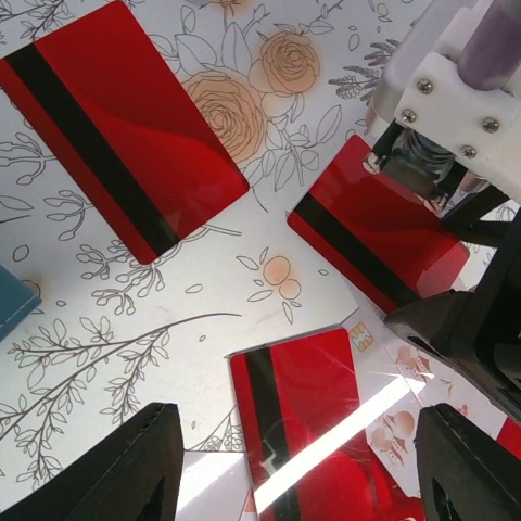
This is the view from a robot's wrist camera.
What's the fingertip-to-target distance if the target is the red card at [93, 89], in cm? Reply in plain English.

The gap is 14.3 centimeters.

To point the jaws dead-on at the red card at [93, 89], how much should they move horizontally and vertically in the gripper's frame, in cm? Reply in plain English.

Shift 7.6 centimeters left and 5.6 centimeters up.

